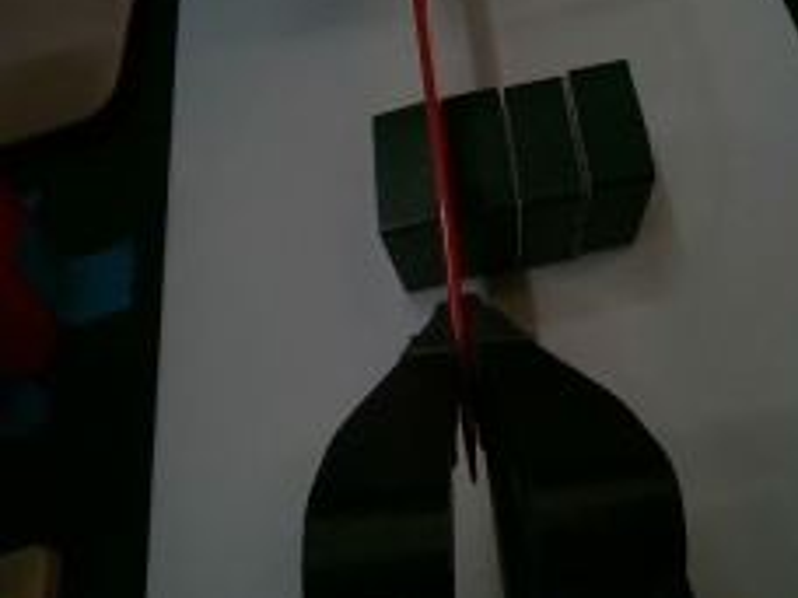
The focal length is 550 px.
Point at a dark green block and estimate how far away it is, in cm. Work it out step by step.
Position in the image: (551, 190)
Edge pixels: (520, 174), (579, 167)
Size in pixels = sqrt((579 - 520)^2 + (174 - 167)^2) = 59 px
Real size ≈ 1.9 cm
Distance = focal length * real size / size in pixels = 550 * 1.9 / 59 = 17.7 cm
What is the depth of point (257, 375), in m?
0.21
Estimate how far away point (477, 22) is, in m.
0.25
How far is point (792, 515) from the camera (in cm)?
17.2
